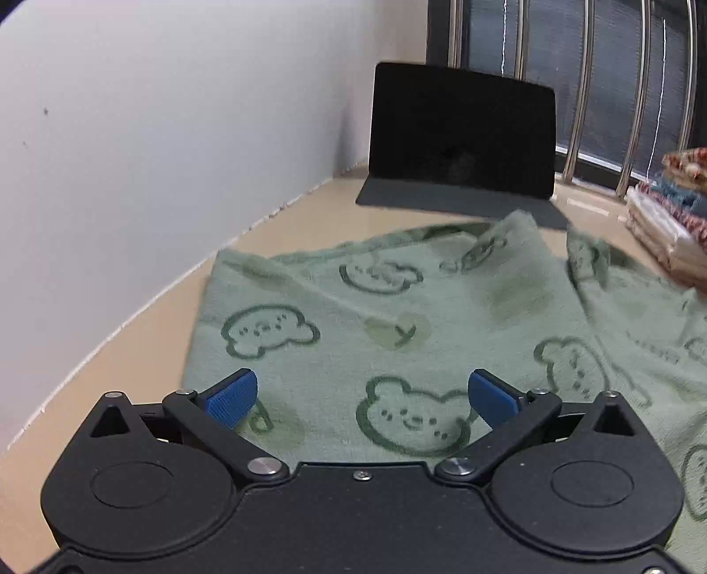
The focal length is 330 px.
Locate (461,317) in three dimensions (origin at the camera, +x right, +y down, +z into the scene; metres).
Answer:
(0.070, 0.020, 0.224)

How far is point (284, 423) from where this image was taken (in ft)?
0.505

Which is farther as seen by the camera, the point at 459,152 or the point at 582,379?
the point at 459,152

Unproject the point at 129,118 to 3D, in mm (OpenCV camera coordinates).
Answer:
(-161, -118, 165)

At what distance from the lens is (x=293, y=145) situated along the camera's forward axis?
0.368m

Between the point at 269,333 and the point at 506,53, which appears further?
the point at 506,53

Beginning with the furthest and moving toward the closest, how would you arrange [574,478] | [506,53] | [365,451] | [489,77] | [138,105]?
[506,53] → [489,77] → [138,105] → [365,451] → [574,478]

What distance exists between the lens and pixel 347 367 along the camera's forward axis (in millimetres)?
187

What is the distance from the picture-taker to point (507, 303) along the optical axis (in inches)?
8.75

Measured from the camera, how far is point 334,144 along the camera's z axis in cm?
45.9

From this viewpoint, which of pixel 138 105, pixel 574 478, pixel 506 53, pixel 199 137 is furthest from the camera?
pixel 506 53

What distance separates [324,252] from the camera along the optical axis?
29.1cm

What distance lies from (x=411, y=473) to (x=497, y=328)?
0.173m

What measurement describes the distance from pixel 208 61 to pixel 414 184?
0.324m

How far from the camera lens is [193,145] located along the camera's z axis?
0.232 meters

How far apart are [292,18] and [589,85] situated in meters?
0.539

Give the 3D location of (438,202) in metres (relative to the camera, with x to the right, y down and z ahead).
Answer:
(0.097, -0.110, 0.403)

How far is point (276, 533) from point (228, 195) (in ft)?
1.004

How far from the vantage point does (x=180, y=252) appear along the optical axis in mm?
254

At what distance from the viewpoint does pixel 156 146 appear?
0.649 feet

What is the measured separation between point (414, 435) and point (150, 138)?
0.260m

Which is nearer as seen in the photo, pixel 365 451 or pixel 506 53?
pixel 365 451

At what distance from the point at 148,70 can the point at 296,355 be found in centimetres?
22.8
